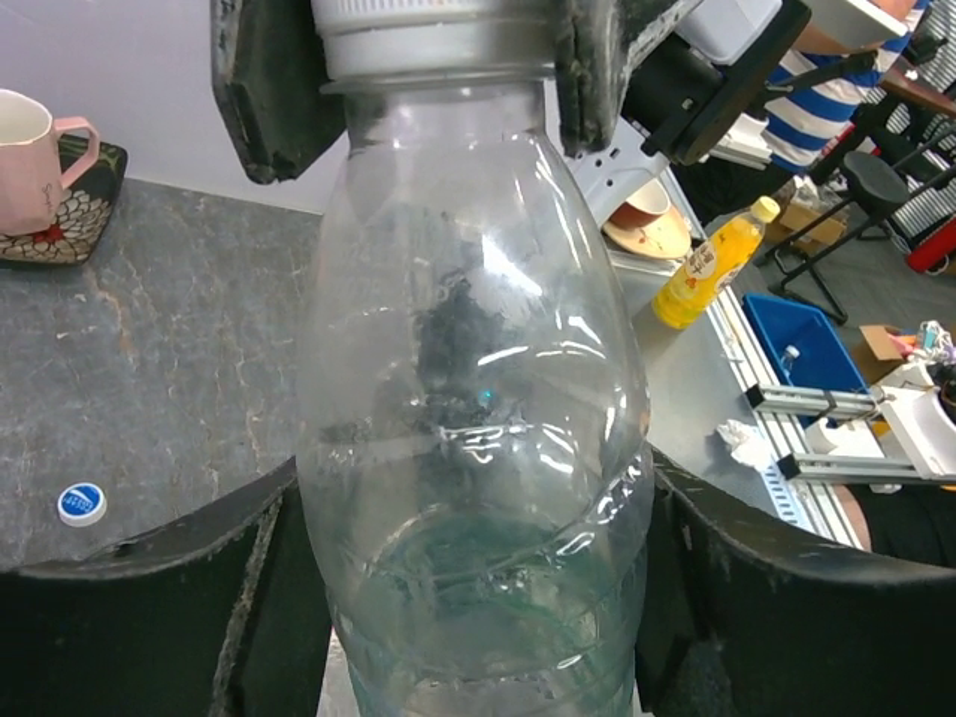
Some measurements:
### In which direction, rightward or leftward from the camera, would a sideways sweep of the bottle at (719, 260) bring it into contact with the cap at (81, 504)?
leftward

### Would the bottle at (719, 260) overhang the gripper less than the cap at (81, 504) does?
no

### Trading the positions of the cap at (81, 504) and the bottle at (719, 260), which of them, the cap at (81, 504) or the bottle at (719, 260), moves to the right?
the cap

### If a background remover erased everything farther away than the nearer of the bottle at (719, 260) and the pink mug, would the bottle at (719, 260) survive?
no

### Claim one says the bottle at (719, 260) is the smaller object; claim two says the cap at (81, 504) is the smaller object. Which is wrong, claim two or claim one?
claim one

